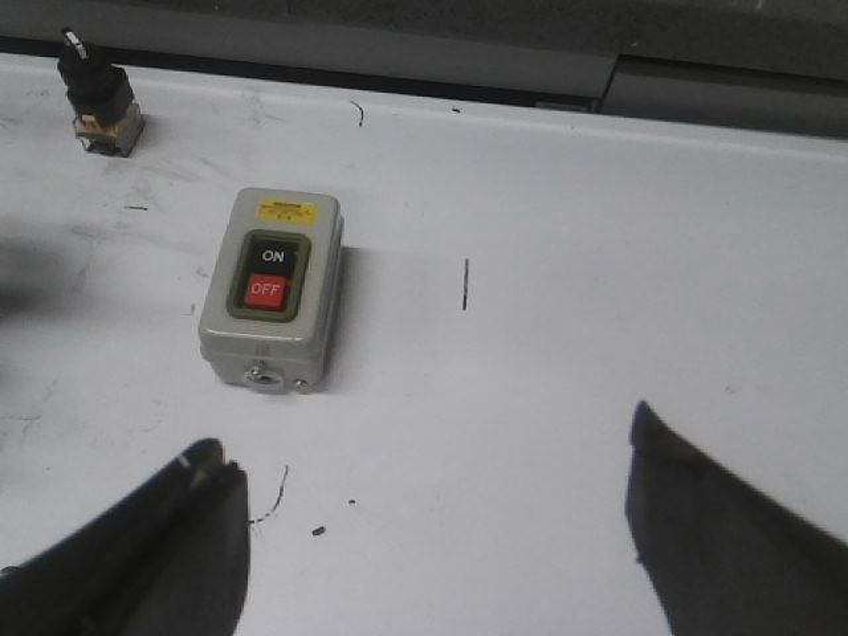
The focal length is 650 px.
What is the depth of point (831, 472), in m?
0.339
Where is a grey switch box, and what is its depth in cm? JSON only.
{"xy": [266, 321], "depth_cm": 30.8}
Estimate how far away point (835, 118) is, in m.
0.481
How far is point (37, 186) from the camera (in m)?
0.410
